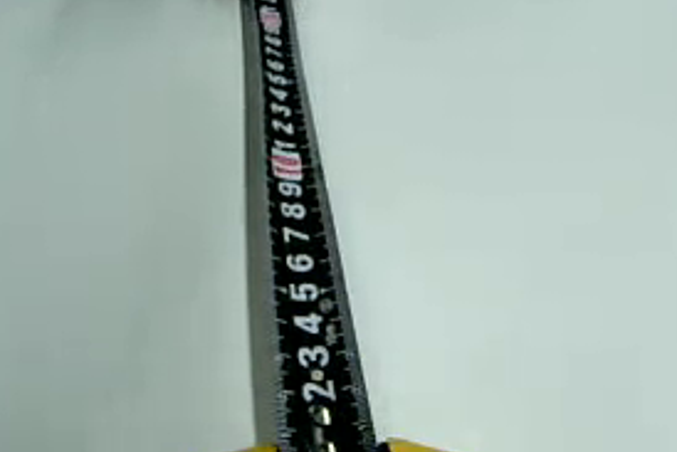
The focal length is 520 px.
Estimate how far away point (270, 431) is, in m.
0.13
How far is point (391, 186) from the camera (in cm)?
18.5
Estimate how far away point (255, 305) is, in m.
0.15
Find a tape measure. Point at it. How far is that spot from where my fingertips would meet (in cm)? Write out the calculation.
Where the fingertips would meet: pixel (347, 423), depth ≈ 12.5 cm
Tape measure: pixel (322, 403), depth ≈ 12.3 cm
Forward = object depth - fingertip depth = 12.3 - 12.5 = -0.2 cm
Right of the fingertips ≈ -0.6 cm
Down from the fingertips ≈ -0.7 cm
Distance = √(forward² + right² + down²) = √((-0.2)² + (-0.6)² + (-0.7)²) = 0.9 cm
